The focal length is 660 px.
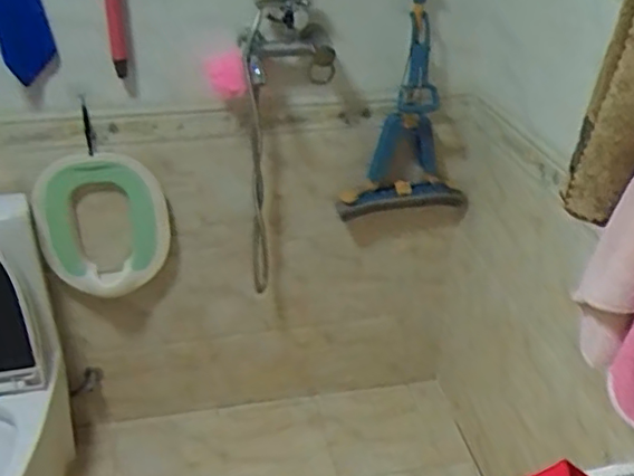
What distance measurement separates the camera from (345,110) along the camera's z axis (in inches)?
60.40

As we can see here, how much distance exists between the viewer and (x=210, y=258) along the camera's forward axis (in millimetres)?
1689

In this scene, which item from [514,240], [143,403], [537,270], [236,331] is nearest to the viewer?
[537,270]

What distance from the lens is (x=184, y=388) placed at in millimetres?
1955

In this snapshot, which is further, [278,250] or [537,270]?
[278,250]

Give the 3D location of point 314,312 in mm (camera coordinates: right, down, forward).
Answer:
(-8, 207, 1840)

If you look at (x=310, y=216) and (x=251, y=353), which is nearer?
(x=310, y=216)

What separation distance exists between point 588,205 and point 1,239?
1163mm

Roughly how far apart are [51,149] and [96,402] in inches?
29.76

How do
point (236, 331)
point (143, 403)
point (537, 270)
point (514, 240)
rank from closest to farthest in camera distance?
point (537, 270) < point (514, 240) < point (236, 331) < point (143, 403)

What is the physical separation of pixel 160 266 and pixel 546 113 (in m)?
1.11

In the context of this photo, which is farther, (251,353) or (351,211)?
(251,353)

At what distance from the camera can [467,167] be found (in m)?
1.76

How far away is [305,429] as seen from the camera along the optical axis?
6.570 feet

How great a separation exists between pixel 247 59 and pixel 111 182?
424mm

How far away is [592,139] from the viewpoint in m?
0.89

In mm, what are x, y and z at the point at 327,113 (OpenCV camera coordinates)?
(25, -289, 1536)

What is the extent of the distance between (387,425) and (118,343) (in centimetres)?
84.4

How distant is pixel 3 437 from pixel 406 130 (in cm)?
118.1

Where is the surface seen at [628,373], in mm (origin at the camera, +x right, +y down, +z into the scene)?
(430, 187, 912)

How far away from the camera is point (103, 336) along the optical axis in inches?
68.58

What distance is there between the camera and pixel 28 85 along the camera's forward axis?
137.4 cm

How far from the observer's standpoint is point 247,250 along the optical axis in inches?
67.51
